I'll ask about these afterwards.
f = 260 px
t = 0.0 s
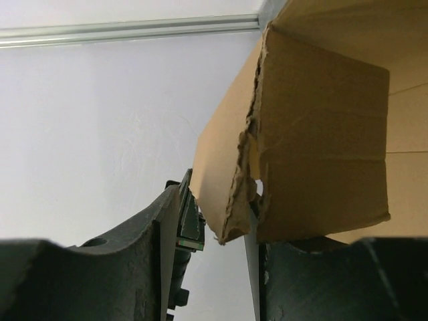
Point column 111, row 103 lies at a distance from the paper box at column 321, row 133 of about 607 mm.
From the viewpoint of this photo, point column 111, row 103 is 617 mm away.
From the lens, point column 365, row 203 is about 99 mm away.
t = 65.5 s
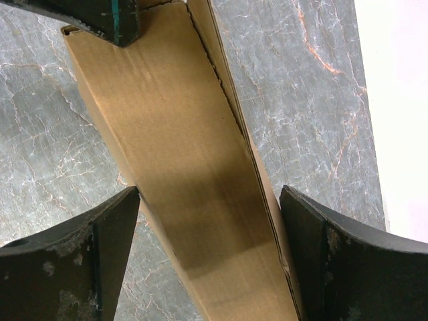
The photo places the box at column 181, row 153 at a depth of 130 mm.
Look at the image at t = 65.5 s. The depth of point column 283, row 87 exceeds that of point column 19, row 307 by 310 mm.
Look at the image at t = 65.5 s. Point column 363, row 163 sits 434 mm from the camera.
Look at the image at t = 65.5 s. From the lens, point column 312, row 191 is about 393 mm away.
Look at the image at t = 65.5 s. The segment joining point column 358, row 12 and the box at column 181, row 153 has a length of 460 mm.
